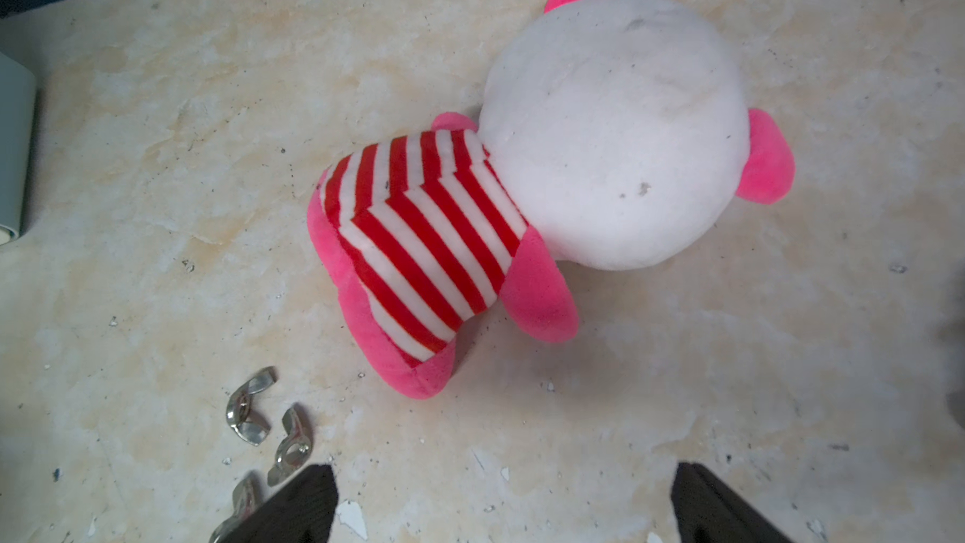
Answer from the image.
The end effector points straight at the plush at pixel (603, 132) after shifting 3.7 centimeters to the right and 7.5 centimeters up.
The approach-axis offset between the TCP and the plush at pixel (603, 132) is 6.9 centimeters.
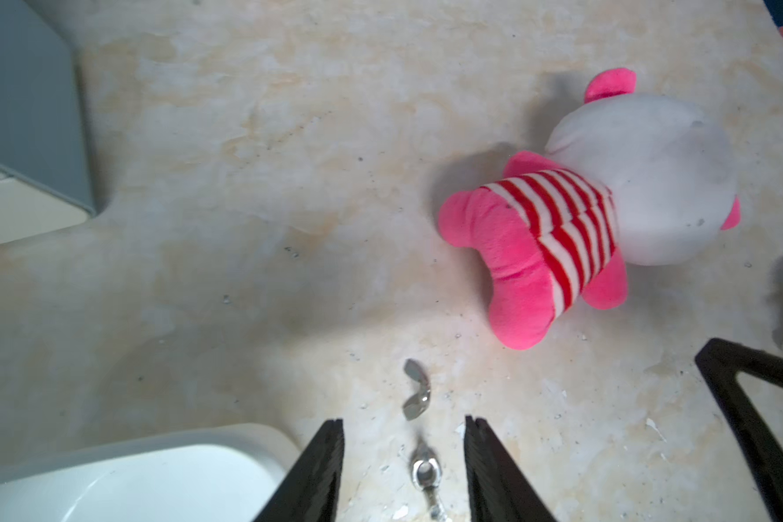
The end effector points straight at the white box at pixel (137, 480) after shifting 16.4 centimeters to the left and 9.8 centimeters down.
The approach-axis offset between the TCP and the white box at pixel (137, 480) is 4.0 centimeters.
